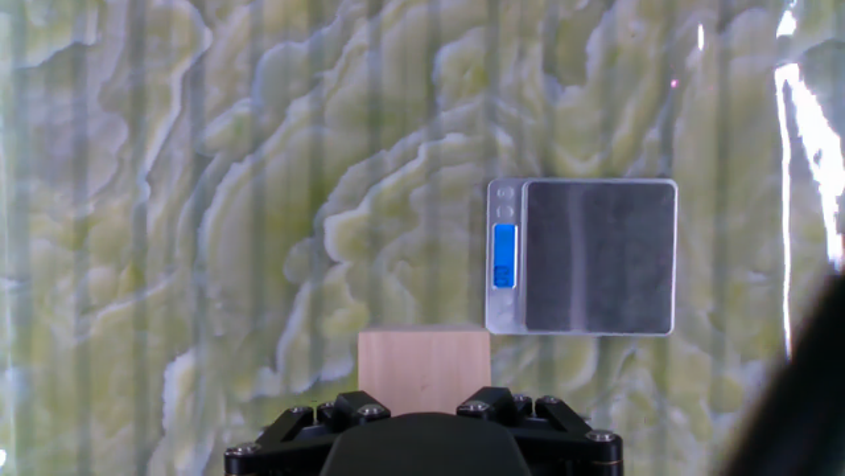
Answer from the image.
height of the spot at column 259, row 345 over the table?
0.0 centimeters
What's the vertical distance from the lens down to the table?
41.5 centimeters
